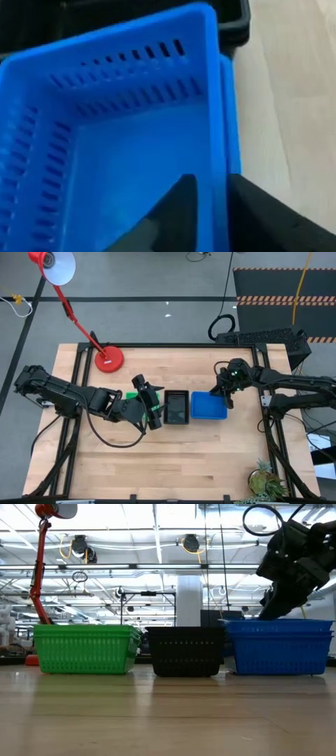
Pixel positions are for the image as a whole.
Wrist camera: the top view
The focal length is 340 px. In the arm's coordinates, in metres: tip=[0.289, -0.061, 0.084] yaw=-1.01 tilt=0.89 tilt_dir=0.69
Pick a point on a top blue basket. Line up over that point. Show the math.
Top blue basket: pixel (88, 153)
Spot straight below the gripper: (224, 242)
Gap right in the image ≈ -0.073 m
Gap up in the image ≈ 0.047 m
Image right, in the arm's axes = (cos(yaw), sin(yaw)) = (cos(-1.01), sin(-1.01)) = (0.532, -0.847)
Image up, in the arm's axes = (-sin(yaw), cos(yaw)) = (0.847, 0.532)
Move = gap right · image right + gap up · image up = -0.073 · (0.532, -0.847) + 0.047 · (0.847, 0.532) = (0.001, 0.087) m
New position = tip + move = (0.289, -0.061) + (0.001, 0.087) = (0.290, 0.026) m
Distance to move = √(0.001² + 0.087²) = 0.087 m
Lined up already (within 0.02 m)? 0.087 ≥ 0.02, so no
